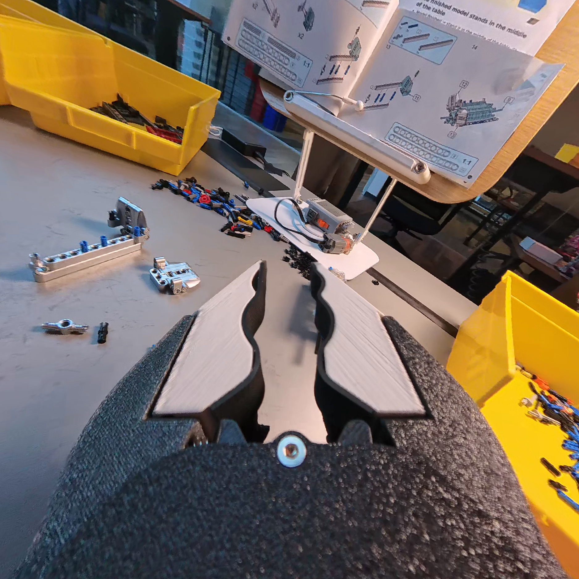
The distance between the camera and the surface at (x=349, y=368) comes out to 7.5 cm.
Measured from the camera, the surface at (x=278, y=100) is 35.2 cm away.
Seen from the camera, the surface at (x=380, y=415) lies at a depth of 6.2 cm.
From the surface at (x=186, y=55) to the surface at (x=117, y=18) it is 287.5 cm.
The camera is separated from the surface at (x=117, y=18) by 252.7 cm.
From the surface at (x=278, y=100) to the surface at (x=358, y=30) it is 11.9 cm.
